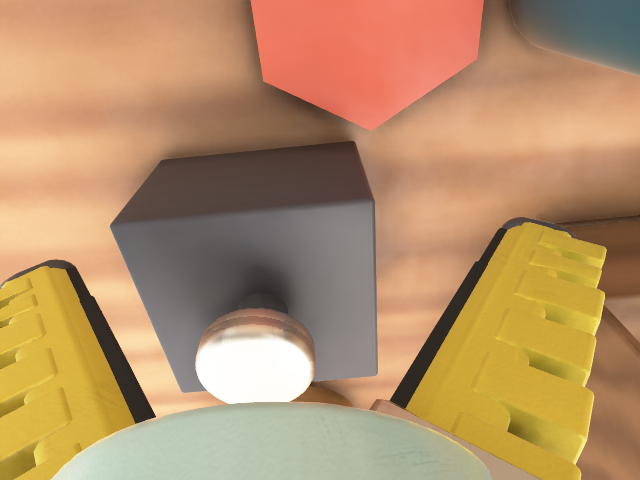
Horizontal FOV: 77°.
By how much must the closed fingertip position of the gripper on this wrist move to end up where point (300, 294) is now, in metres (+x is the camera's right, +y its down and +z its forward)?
(0.001, 0.008, 0.036)

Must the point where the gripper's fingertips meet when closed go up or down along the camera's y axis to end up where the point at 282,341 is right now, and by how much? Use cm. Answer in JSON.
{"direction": "down", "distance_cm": 1.9}

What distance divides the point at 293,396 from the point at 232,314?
0.120ft

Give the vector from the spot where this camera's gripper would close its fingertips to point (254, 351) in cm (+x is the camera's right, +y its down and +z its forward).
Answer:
(-1.2, 2.3, 0.9)

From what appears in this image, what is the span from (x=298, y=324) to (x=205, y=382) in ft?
0.119

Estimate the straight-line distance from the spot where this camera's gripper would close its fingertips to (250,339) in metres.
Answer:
0.023

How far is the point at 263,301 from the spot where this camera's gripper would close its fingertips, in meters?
0.036

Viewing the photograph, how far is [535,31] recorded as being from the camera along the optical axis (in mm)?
144

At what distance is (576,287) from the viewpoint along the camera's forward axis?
0.262 feet

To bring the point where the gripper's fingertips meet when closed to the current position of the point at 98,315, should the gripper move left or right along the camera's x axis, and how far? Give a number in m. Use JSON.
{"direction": "left", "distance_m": 0.041}

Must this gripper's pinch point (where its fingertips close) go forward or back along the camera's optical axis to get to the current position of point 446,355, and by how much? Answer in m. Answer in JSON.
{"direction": "back", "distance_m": 0.047}

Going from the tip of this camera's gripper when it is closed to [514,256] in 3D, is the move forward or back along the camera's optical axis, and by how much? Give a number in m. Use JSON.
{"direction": "back", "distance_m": 0.027}

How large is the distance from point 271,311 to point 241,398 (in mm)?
34

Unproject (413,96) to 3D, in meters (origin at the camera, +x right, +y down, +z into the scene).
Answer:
(0.037, -0.057, 0.159)

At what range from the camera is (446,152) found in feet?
0.617

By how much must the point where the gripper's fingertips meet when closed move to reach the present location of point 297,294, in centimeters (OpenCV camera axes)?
(0.0, 0.8, 3.6)

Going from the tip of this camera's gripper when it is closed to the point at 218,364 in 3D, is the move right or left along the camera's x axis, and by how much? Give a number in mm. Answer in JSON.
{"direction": "left", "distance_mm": 24}

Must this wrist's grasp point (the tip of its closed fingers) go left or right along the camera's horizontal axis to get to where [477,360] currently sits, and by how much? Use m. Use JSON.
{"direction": "right", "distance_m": 0.035}

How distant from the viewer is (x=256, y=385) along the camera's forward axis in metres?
0.135

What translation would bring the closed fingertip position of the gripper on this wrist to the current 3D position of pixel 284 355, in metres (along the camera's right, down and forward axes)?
(-0.003, 0.024, 0.010)
